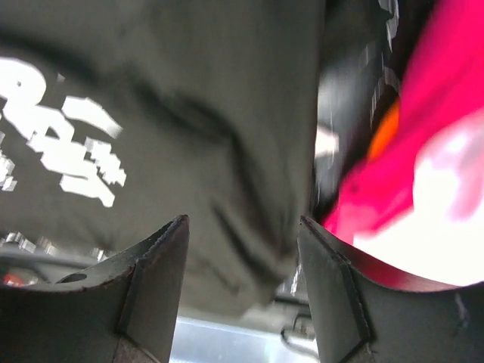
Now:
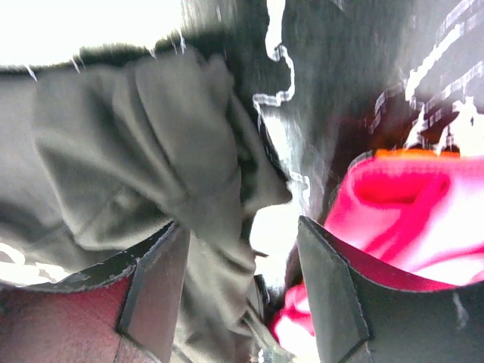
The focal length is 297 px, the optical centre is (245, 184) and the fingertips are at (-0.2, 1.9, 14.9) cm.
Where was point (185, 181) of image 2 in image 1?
out of view
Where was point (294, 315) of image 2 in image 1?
[356, 195]
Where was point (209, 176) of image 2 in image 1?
out of view
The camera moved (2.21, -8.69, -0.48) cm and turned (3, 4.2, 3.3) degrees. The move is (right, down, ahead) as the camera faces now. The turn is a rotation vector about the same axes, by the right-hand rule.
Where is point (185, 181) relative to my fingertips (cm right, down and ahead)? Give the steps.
In image 1: out of view, so can't triangulate
Depth by eye ≈ 14.5 cm
Right of the camera = (x - centre x) * depth / focal length = (185 - 245) * 14.5 / 297 = -2.9 cm
Down from the camera = (y - centre y) * depth / focal length = (181 - 184) * 14.5 / 297 = -0.1 cm
Offset = (right, down, depth) - fingertips = (-2.9, -0.1, 14.5) - (-0.2, 1.9, 14.9) = (-2.7, -2.0, -0.4) cm
Between the fingers? maybe
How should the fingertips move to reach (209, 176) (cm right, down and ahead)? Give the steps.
In image 1: out of view, so can't triangulate
Depth by eye ≈ 14.4 cm
Right of the camera = (x - centre x) * depth / focal length = (209 - 245) * 14.4 / 297 = -1.7 cm
Down from the camera = (y - centre y) * depth / focal length = (176 - 184) * 14.4 / 297 = -0.4 cm
Offset = (right, down, depth) - fingertips = (-1.7, -0.4, 14.4) - (-0.2, 1.9, 14.9) = (-1.5, -2.3, -0.5) cm
Between the fingers? no
